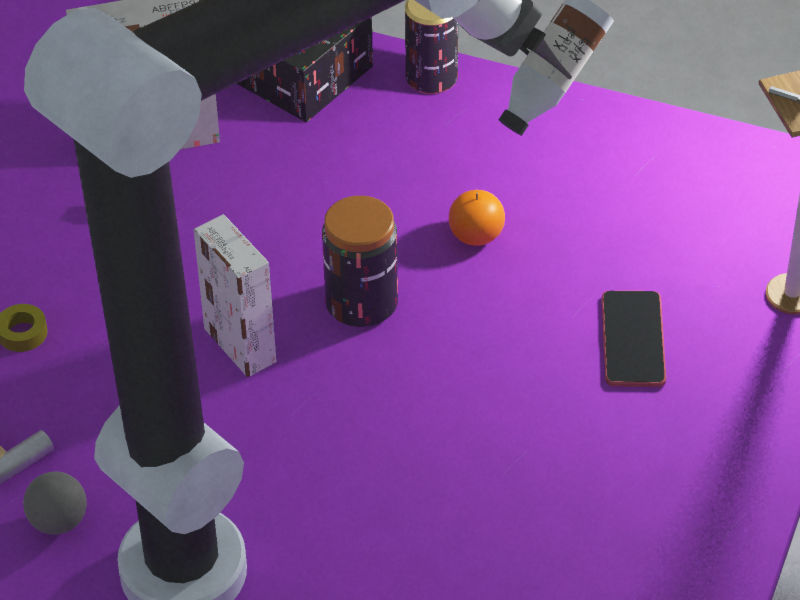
Question: Could you estimate how far the jar at pixel (360, 261) is from the camera? Answer in a sentence.
Answer: In camera coordinates, the jar at pixel (360, 261) has a depth of 2.67 metres.

Question: Could you estimate how far the phone at pixel (633, 339) is from the camera? Answer in a sentence.
Answer: In camera coordinates, the phone at pixel (633, 339) has a depth of 2.73 metres.

Question: Could you estimate how far the surface at (337, 494) is from the camera? Answer in a sentence.
Answer: In camera coordinates, the surface at (337, 494) has a depth of 2.60 metres.

Question: Could you estimate how far the can at pixel (430, 50) is from the camera? Answer in a sentence.
Answer: In camera coordinates, the can at pixel (430, 50) has a depth of 2.96 metres.

Question: Could you estimate how far the ball at pixel (54, 503) is from the camera? Answer in a sentence.
Answer: In camera coordinates, the ball at pixel (54, 503) has a depth of 2.52 metres.

Question: Could you estimate how far the surface at (722, 136) is from the camera? Answer in a sentence.
Answer: In camera coordinates, the surface at (722, 136) has a depth of 2.96 metres.

